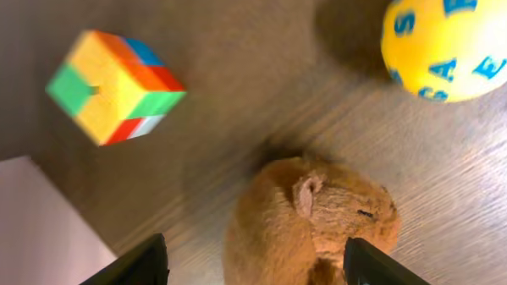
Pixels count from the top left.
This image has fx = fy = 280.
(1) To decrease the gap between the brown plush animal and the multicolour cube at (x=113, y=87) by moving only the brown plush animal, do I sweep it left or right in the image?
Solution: left
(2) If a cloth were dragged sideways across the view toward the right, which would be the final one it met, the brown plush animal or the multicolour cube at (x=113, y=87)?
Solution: the brown plush animal
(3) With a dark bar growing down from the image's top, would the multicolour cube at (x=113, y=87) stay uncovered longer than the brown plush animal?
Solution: no
